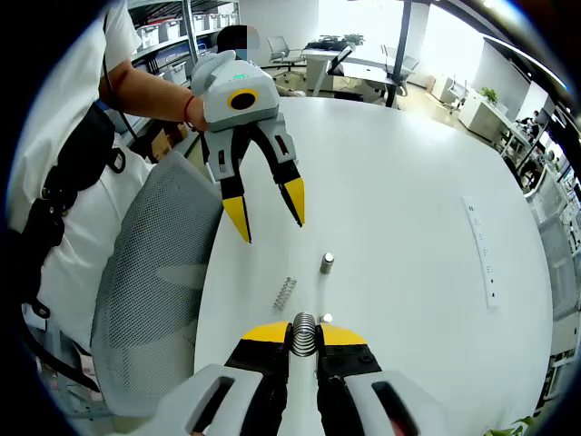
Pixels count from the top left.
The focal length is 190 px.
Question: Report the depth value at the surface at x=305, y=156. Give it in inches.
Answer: 16.7 in

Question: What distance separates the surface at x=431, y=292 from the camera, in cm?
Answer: 27.2 cm

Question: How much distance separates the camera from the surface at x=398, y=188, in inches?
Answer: 14.9 in

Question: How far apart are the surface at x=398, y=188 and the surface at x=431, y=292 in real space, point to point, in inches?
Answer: 9.0 in

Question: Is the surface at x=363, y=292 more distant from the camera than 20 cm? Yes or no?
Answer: yes

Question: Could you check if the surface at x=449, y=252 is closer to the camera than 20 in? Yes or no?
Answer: yes

